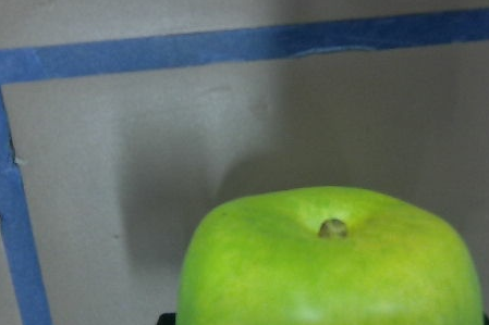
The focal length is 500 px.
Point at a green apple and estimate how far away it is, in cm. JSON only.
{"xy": [333, 297], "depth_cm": 10.7}
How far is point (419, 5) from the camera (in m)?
0.15
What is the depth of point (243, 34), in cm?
15.2
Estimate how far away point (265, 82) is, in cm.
15.7
